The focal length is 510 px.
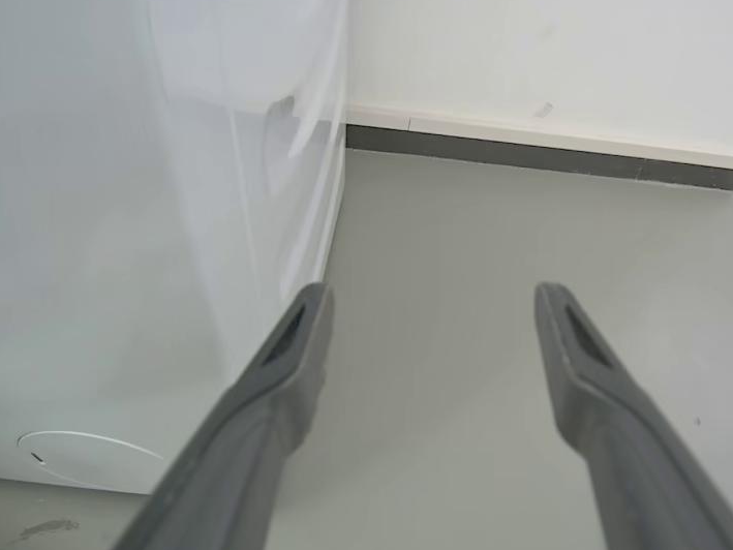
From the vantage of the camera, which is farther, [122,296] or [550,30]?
[550,30]

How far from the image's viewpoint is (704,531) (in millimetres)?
59

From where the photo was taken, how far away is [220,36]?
21.4 centimetres

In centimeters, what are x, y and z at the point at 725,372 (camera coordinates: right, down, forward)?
(43.0, 11.8, 56.7)

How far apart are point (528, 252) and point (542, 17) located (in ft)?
1.083

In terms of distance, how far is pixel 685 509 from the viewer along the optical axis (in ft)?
0.202

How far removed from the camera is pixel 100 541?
0.435 m

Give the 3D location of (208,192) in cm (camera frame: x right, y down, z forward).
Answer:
(-6.5, -3.5, 22.2)

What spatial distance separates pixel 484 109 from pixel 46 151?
707mm

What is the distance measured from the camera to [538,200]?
0.790 m

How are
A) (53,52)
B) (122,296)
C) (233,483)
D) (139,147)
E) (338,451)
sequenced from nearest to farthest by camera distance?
1. (233,483)
2. (53,52)
3. (139,147)
4. (122,296)
5. (338,451)

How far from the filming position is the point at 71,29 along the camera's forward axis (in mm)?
158

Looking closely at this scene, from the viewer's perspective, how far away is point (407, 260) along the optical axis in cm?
69.0

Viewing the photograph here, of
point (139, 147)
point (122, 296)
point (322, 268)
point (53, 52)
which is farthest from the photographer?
point (322, 268)

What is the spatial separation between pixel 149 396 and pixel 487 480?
0.319 meters

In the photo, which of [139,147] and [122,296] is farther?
[122,296]

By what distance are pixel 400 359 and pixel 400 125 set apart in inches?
16.36

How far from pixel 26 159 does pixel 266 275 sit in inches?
6.15

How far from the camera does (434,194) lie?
2.602ft

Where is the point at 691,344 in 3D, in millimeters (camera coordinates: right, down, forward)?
(405, 87, 597)

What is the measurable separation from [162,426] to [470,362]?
0.341 meters

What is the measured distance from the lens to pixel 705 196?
0.815m

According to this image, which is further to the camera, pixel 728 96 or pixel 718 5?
pixel 728 96
